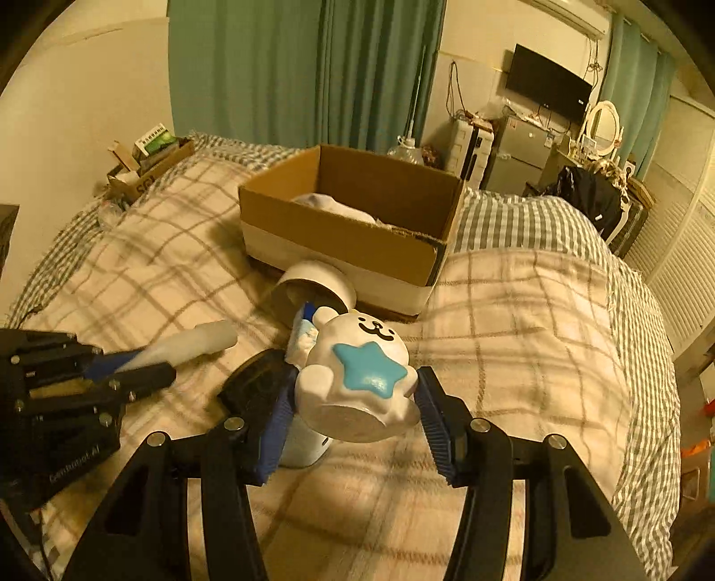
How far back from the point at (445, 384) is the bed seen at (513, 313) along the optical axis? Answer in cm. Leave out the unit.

6.7

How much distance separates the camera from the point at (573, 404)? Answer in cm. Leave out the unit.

14.7

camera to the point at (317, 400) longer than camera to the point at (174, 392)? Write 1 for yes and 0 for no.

0

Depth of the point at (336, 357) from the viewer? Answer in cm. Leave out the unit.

10.1

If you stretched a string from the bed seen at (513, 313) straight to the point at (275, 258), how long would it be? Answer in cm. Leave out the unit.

25.7

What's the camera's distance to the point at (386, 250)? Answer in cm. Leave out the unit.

23.2

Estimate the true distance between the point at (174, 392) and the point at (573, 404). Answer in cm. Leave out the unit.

30.4

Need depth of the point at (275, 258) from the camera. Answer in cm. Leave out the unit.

29.1

